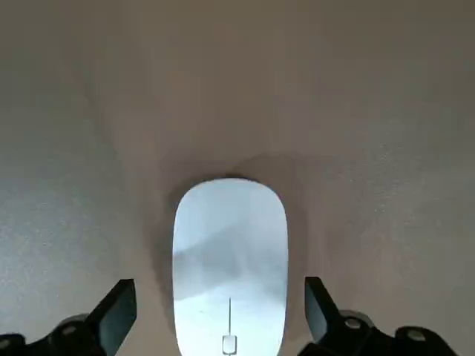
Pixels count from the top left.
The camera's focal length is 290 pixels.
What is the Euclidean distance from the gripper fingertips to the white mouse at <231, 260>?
Looks like 0.9 in.
